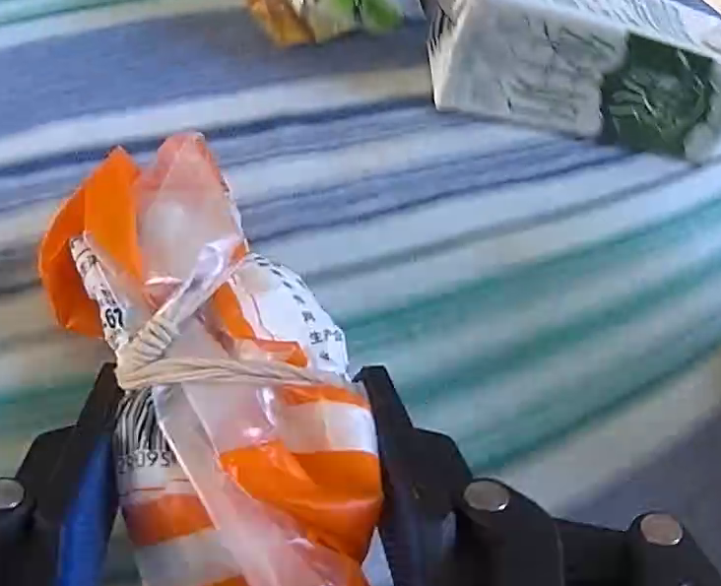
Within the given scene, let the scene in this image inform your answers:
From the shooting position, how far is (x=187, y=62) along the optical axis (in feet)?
0.609

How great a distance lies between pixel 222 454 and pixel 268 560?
0.019 meters

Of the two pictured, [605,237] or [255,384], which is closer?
[255,384]

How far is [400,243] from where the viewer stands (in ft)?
0.531

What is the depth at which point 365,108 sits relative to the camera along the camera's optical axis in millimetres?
188

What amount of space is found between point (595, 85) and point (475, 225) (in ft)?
0.219

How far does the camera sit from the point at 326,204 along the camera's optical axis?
0.538 ft

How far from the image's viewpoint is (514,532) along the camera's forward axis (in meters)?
0.077

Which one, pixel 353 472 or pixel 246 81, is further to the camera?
pixel 246 81

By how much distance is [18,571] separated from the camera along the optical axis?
6.4 centimetres

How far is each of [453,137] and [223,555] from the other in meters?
0.146

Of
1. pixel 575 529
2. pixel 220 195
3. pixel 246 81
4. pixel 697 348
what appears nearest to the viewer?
pixel 575 529

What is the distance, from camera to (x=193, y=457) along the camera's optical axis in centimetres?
9.1

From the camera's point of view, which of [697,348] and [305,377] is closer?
[305,377]

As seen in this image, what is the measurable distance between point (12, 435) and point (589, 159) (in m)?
0.192

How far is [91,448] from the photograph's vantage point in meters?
0.087

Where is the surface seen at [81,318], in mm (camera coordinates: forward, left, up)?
(124, 61, -7)

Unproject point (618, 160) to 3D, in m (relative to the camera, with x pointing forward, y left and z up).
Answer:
(0.200, -0.095, 0.044)

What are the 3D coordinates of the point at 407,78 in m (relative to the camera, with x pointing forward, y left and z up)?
(0.200, -0.018, 0.073)

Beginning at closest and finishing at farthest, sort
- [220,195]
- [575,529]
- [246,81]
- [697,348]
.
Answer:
[575,529]
[220,195]
[697,348]
[246,81]

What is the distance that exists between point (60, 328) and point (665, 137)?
0.206 meters

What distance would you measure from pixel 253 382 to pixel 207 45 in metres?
0.142

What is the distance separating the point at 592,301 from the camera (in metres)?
0.165
